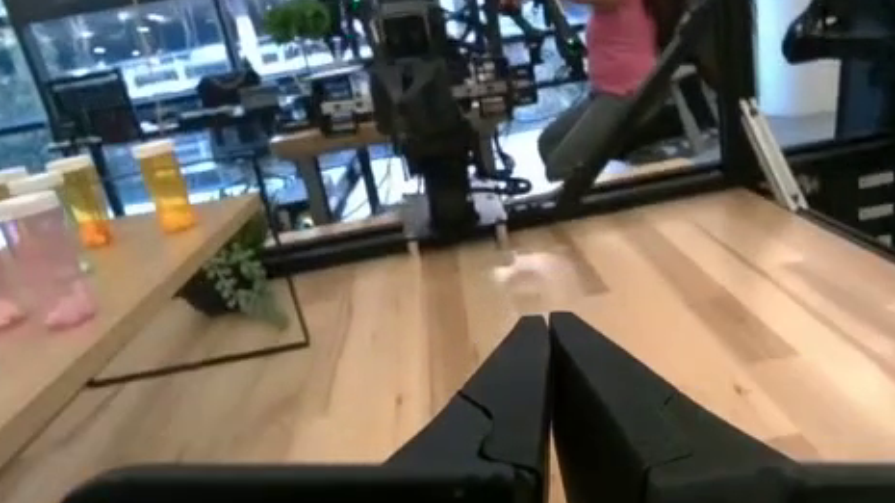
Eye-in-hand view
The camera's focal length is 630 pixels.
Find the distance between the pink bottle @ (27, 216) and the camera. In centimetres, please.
The pink bottle @ (27, 216) lies at roughly 30.0 cm from the camera.
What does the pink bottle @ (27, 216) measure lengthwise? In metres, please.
A ruler laid along the pink bottle @ (27, 216) would read about 0.070 m.
